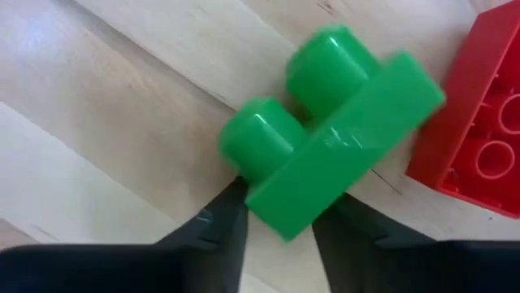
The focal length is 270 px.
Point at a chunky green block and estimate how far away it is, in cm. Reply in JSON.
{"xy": [369, 98], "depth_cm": 7.2}
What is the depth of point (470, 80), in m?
0.09
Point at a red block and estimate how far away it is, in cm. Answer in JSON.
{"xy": [465, 163], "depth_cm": 8.6}
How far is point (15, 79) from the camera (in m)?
0.10
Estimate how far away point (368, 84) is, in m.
0.07
